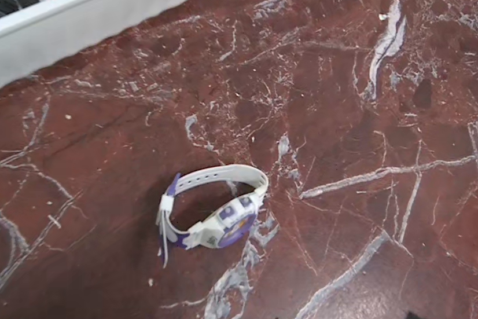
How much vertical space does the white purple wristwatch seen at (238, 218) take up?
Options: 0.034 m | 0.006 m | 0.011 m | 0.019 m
0.034 m

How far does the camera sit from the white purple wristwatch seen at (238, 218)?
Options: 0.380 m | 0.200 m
0.200 m

